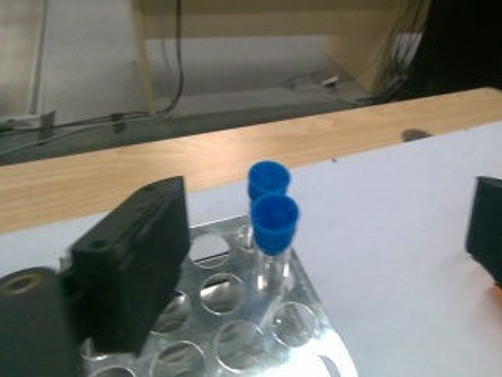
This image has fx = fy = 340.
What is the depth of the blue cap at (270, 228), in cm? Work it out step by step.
Real size ≈ 2.0 cm
Opposite edges: (265, 251), (279, 195)
Size in pixels = √((279 - 265)² + (251 - 195)²) = 58 px
Depth = focal length · real size / size in pixels = 340 · 2.0 / 58 = 11.7 cm
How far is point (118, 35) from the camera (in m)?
2.053
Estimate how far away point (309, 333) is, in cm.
14.1
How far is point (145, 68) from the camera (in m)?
1.389
